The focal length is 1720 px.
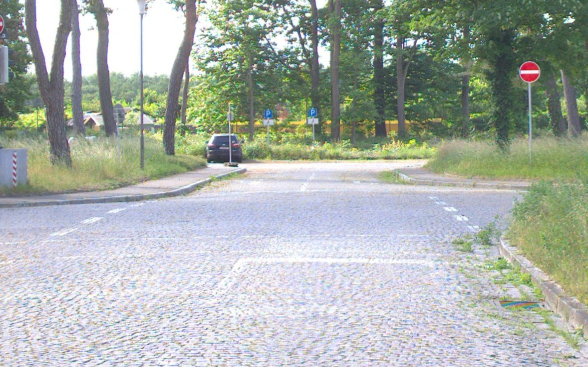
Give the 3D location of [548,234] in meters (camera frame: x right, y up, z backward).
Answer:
(2.99, -0.60, -20.11)

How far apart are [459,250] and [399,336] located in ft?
30.4

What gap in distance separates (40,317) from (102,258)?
22.1ft

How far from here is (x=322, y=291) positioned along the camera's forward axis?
16.2 m

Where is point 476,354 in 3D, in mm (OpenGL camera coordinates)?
(1260, -1177, -11847)

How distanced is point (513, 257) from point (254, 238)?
4.53 m

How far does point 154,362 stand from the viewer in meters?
11.2

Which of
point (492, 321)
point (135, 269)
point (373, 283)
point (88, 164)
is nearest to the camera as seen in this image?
point (492, 321)

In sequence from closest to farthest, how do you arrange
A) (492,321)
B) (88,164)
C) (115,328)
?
1. (115,328)
2. (492,321)
3. (88,164)

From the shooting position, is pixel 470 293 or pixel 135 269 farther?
pixel 135 269

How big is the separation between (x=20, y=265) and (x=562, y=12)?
105 feet

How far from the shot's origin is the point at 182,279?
17.5 meters

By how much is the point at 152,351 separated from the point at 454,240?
12.0 metres

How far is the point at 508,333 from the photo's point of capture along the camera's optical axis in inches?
524

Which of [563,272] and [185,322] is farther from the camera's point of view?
[563,272]

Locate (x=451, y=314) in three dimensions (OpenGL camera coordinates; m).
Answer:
(1.30, -1.08, -14.21)

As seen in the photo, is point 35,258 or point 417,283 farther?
point 35,258

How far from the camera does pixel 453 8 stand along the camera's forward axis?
175ft

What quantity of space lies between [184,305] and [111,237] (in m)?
10.1

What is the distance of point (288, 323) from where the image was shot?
43.7ft

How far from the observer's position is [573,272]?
1666 centimetres

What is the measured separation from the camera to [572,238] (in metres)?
18.6

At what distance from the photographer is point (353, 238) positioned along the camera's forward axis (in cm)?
2368
